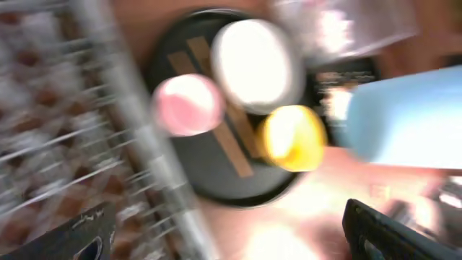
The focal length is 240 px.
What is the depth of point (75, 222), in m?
0.07
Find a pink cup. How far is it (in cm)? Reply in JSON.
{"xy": [188, 105], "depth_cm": 29.6}
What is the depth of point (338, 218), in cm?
50.9
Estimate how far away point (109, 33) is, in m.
0.25
